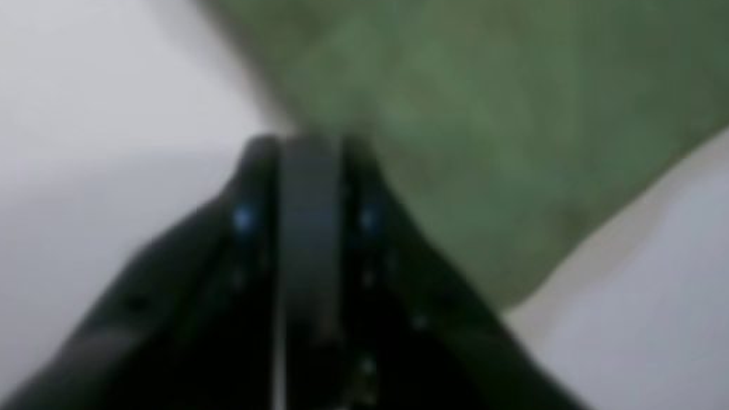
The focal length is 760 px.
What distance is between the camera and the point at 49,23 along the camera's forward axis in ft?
0.40

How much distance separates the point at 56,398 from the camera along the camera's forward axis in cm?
6.7

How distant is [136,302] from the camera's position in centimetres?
8.3

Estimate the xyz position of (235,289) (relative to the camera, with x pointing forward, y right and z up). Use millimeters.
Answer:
(91, -16, -10)

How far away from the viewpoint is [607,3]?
0.14 m

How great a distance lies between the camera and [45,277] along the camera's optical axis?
0.438 ft

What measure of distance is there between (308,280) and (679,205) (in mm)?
87

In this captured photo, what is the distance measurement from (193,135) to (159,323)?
0.06m

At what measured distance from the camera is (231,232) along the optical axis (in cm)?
9.6

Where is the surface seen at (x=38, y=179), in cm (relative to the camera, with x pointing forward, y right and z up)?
(12.9, -5.7, 0.5)

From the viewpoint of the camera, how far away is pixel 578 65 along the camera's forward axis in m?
0.14

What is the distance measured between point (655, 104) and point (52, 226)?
111 mm

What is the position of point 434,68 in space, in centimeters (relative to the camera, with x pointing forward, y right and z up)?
(13.7, 1.2, 2.4)

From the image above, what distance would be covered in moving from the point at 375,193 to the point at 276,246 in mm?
15

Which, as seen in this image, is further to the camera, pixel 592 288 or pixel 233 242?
pixel 592 288

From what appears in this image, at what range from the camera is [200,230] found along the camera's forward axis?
3.75 inches

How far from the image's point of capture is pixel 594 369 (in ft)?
0.52

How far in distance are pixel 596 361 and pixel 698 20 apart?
6.8 cm

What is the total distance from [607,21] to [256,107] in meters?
0.07
